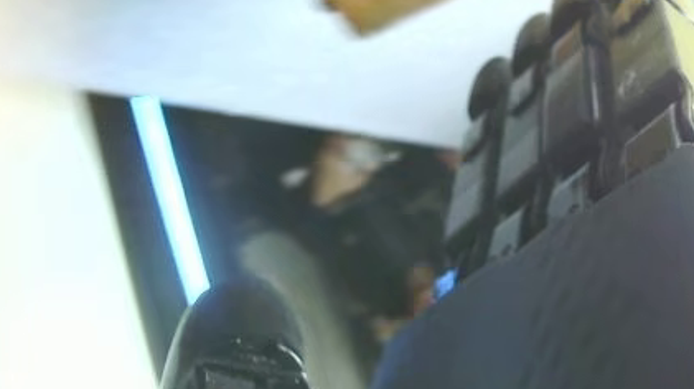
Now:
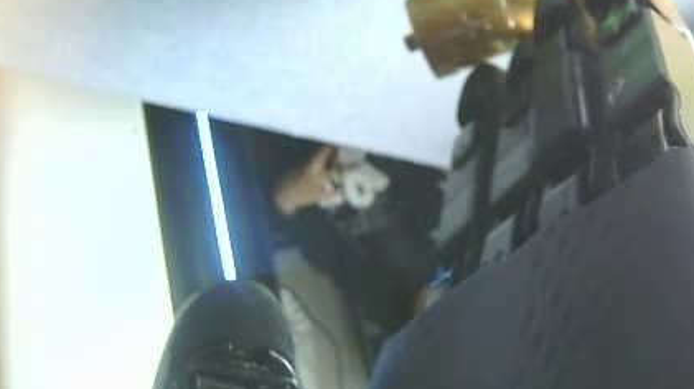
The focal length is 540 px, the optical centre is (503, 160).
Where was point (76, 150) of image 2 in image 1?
[3, 147]
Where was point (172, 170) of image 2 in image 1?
[109, 160]
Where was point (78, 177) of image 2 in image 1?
[8, 174]
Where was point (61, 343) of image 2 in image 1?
[8, 347]
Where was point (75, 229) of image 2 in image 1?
[10, 229]
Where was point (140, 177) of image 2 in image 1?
[76, 169]
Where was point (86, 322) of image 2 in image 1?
[32, 323]
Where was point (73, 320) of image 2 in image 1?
[18, 323]
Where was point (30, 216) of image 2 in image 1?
out of view
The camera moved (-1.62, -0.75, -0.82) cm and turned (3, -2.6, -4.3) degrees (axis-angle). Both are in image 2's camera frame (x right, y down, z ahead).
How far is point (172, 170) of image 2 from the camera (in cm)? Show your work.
Match in image 1: (109, 160)
Lens distortion: small
Corrected for the turn = (109, 160) rotated by (-3, 2.6, 4.3) degrees = (145, 160)
Parallax in x = 145 − 172 = -27 px
Pixels from centre = 145 − 503 = -358 px
Depth = (focal length × move right − pixels from centre × move ahead) ÷ parallax = (540 × (-1.62) − (-358) × (-0.82)) ÷ (-27) = (-874.8 − 293.56) ÷ (-27) = -1168.36 ÷ (-27) = 43.3 cm
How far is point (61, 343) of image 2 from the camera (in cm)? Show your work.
Match in image 1: (8, 347)
Lens distortion: too large to triangulate
Estimated depth ≈ 35.8 cm
